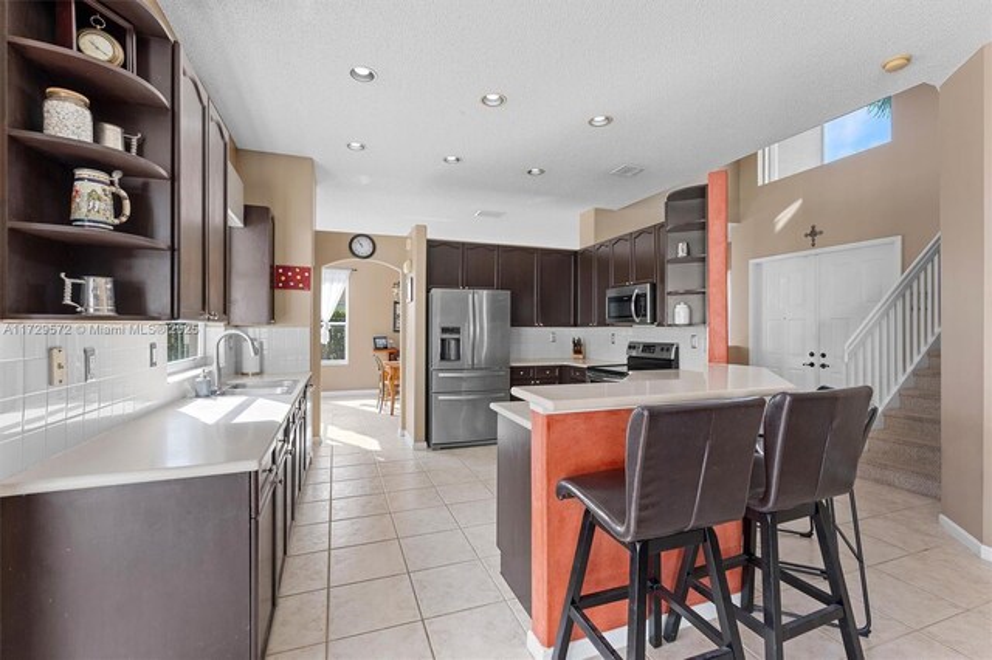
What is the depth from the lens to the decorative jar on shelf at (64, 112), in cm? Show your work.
Edge pixels: (68, 89), (68, 138)
Real span across the line of sight ≈ 14.5 cm
Span in pixels = 138 − 89 = 49 px
Focal length ≈ 450 px
Distance from the camera = focal length × real span ÷ span in pixels = 450 × 14.5 ÷ 49 = 133.2 cm
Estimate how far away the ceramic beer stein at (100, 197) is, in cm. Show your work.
Edge pixels: (100, 170), (100, 228)
Real span across the line of sight ≈ 18.0 cm
Span in pixels = 228 − 170 = 58 px
Distance from the camera = focal length × real span ÷ span in pixels = 450 × 18.0 ÷ 58 = 139.7 cm
